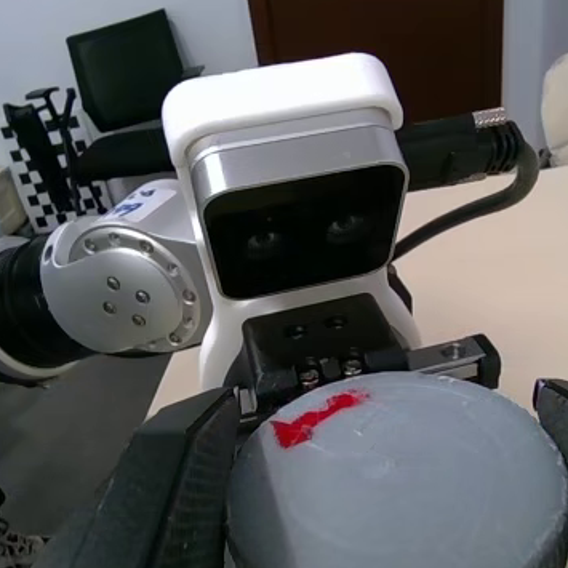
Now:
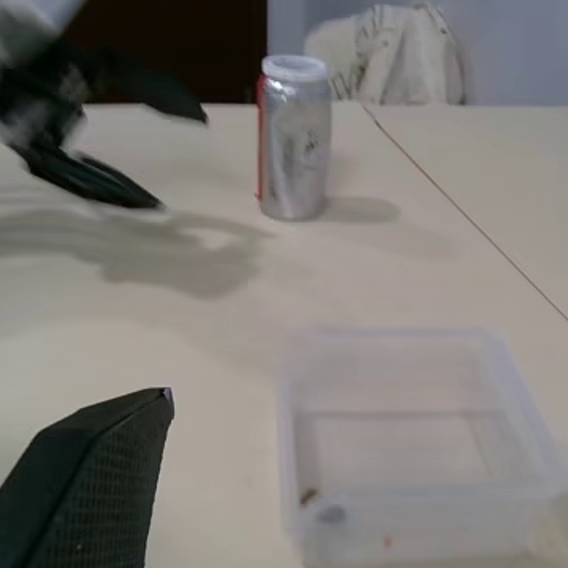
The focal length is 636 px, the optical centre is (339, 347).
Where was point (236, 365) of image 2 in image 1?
hidden
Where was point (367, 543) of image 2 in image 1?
out of view
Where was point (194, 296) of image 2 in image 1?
hidden
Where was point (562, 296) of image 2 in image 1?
out of view
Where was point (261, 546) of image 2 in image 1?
out of view
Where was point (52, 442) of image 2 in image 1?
on the gripper
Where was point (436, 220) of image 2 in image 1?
out of view
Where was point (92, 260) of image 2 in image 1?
hidden
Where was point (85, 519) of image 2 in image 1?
on the gripper
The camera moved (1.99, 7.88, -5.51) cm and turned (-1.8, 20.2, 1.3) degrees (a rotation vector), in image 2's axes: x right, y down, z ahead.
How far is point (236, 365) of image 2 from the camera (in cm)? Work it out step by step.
Same point in image 1: hidden, so can't triangulate
Estimated depth ≈ 34.5 cm
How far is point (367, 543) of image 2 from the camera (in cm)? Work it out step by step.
Same point in image 1: out of view, so can't triangulate
Estimated depth ≈ 24.1 cm
